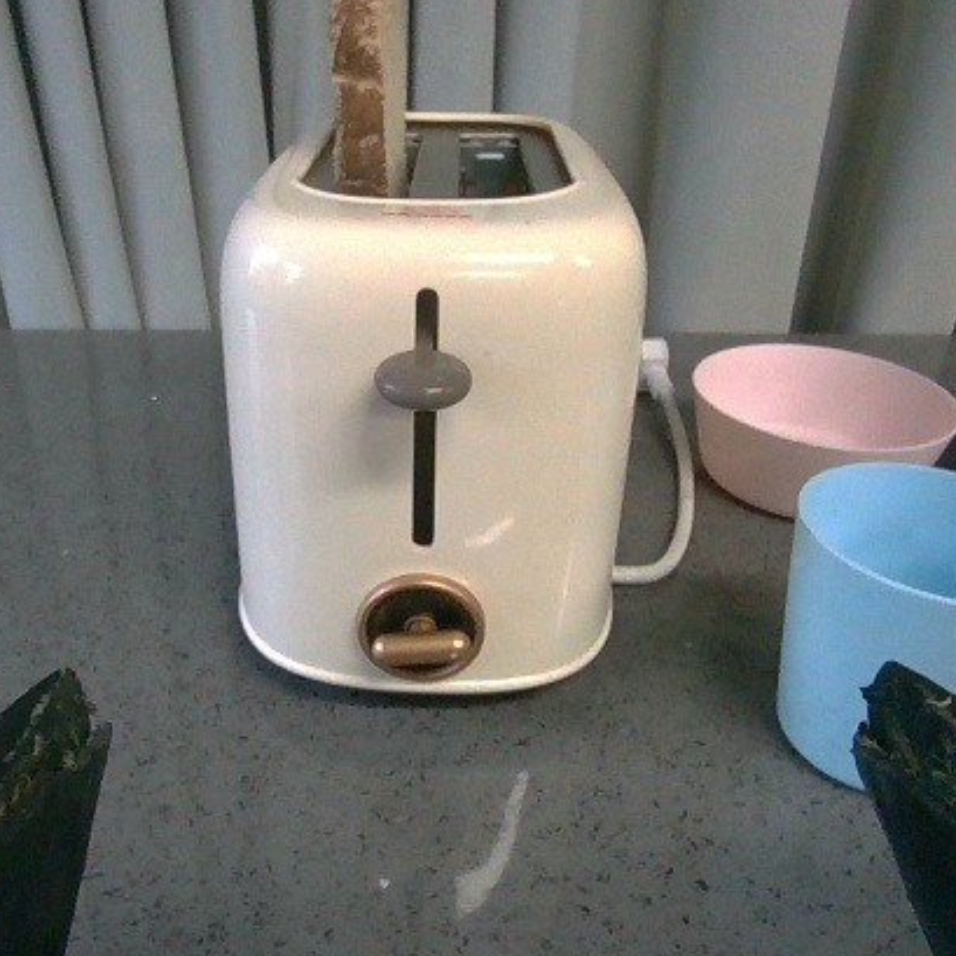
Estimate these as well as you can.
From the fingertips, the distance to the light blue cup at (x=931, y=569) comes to 0.257 meters.
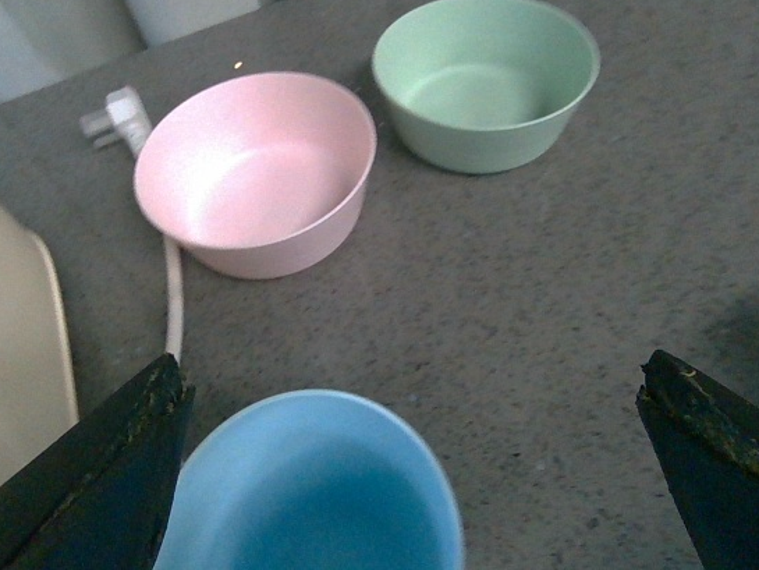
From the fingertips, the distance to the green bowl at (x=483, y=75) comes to 0.285 meters.
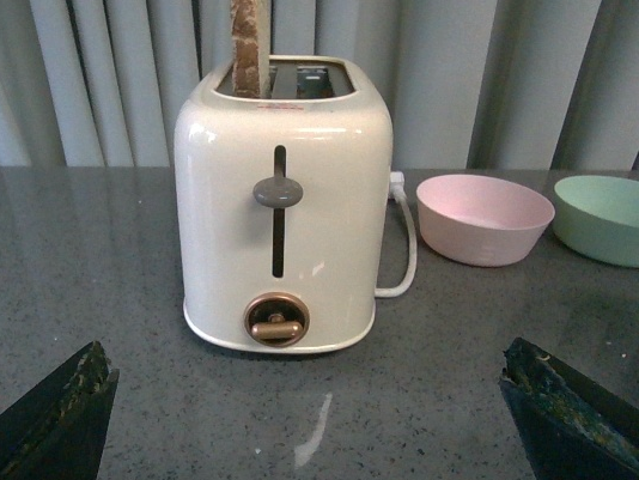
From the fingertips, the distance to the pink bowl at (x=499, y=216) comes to 0.433 meters.
